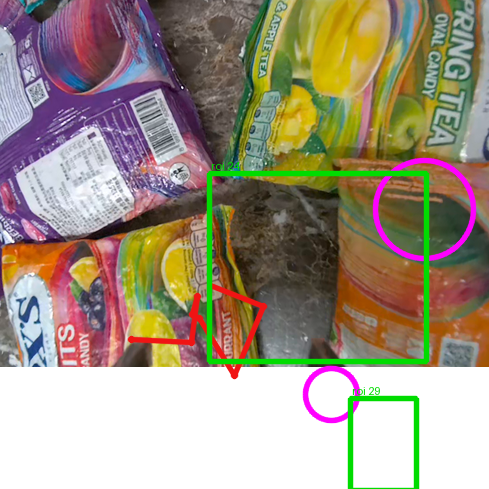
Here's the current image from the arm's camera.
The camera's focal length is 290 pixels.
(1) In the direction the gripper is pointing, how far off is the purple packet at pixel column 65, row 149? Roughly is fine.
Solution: approx. 4 inches
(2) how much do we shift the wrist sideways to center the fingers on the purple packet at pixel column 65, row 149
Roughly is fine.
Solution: left: 3 inches
